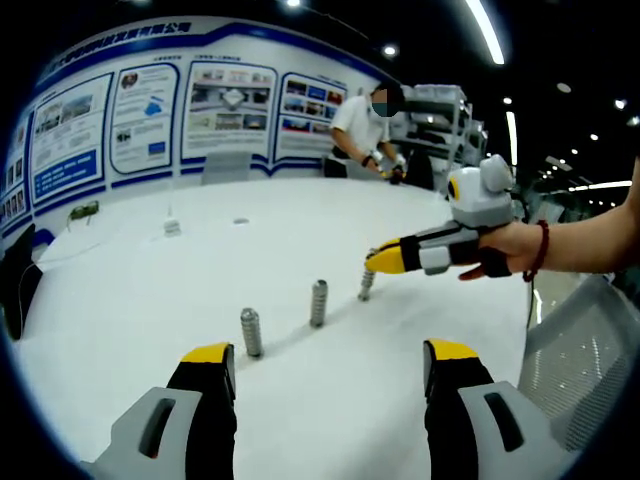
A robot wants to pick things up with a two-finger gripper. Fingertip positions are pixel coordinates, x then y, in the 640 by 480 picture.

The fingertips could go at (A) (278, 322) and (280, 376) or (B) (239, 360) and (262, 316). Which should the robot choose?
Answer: B

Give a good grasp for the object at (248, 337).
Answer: [[231, 339], [273, 334]]

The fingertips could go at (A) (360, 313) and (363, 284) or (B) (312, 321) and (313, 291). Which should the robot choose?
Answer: B

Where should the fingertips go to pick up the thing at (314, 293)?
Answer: [[289, 303], [347, 308]]

